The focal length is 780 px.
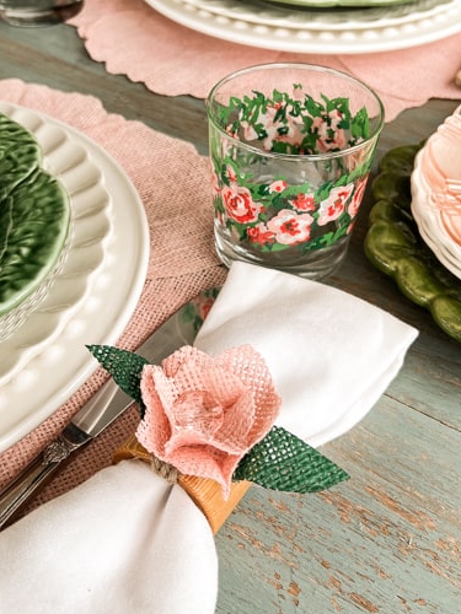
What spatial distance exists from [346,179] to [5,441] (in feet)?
0.75

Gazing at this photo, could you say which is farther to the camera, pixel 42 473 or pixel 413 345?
pixel 413 345

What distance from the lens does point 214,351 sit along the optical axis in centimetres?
41

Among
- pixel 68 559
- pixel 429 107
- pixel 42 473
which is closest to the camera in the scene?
pixel 68 559

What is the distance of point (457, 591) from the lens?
1.16 ft

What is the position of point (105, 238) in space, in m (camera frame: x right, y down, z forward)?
(-0.07, -0.04, 0.44)

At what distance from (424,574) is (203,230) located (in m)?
0.26

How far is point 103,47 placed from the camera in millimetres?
727

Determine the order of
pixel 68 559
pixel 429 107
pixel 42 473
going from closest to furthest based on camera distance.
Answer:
pixel 68 559 → pixel 42 473 → pixel 429 107

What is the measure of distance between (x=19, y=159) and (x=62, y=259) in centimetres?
8

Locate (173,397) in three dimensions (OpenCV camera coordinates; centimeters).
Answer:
(-2, 4, 34)

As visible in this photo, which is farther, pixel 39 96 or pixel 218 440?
pixel 39 96

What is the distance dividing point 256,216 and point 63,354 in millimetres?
141

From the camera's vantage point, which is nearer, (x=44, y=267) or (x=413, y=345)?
(x=44, y=267)

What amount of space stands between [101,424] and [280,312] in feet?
0.37

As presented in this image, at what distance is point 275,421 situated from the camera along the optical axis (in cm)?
37

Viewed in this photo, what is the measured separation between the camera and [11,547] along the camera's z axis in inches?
12.7

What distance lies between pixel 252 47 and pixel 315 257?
12.8 inches

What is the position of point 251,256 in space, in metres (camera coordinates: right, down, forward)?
(0.01, -0.03, 0.49)

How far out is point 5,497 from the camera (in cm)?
37

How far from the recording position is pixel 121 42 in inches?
29.0

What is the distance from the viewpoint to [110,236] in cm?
45

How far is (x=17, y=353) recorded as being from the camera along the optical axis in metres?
0.38
